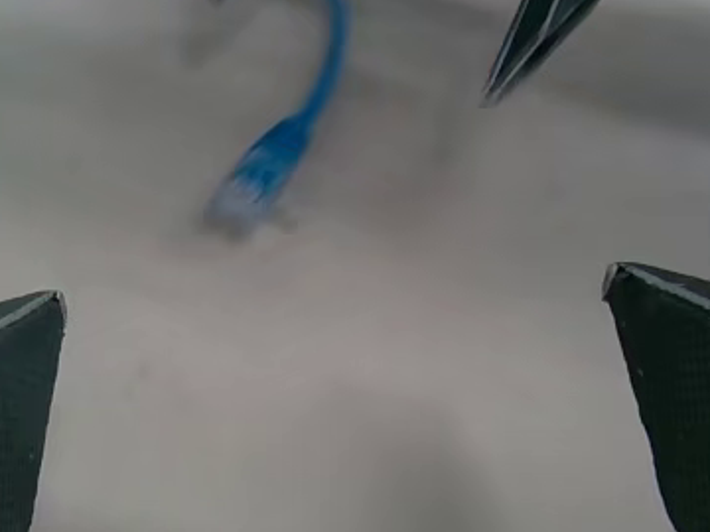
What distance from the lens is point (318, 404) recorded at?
143 mm

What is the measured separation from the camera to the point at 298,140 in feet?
0.631

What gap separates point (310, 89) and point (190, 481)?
11.9 centimetres

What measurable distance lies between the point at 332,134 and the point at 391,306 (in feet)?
0.185

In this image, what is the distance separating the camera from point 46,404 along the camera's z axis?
0.089 m

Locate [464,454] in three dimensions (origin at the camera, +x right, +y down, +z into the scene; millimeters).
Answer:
(19, 32, 137)

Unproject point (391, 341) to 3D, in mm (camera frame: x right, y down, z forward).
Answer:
(7, 15, 154)

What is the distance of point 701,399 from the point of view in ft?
0.276

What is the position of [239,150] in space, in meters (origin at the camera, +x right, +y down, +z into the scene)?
(-0.028, -0.028, 0.189)

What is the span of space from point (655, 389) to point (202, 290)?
93mm

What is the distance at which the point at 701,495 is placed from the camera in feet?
0.274

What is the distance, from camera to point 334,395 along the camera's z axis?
0.144m

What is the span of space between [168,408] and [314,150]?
81 millimetres

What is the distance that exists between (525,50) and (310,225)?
61 millimetres

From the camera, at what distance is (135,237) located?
166 millimetres

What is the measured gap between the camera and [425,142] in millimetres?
198

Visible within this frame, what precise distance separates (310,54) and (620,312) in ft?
0.470

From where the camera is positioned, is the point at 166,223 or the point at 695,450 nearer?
the point at 695,450

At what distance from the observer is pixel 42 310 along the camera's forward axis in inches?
3.45
